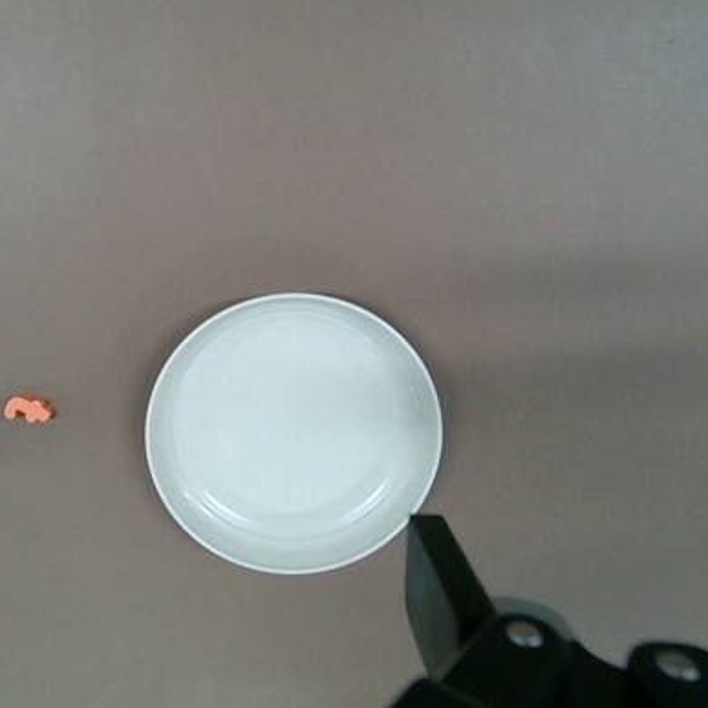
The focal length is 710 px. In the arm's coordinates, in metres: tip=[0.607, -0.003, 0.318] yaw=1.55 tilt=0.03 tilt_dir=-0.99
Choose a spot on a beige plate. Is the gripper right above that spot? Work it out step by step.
Beige plate: at (293, 430)
Going straight down, the gripper lands at: (240, 301)
Offset right in the image ≈ 0.036 m
Offset up in the image ≈ -0.093 m
Image right, in the arm's axes = (cos(yaw), sin(yaw)) = (cos(1.55), sin(1.55)) = (0.021, 1.000)
Image up, in the arm's axes = (-sin(yaw), cos(yaw)) = (-1.000, 0.021)
Move = offset right × image right + offset up × image up = 0.036 × (0.021, 1.000) + (-0.093) × (-1.000, 0.021) = (0.094, 0.034) m
Target = tip + move = (0.607, -0.003) + (0.094, 0.034) = (0.701, 0.031) m
Distance to move = √(0.094² + 0.034²) = 0.100 m
Lined up (within 0.02 m)? 0.100 ≥ 0.02, so no
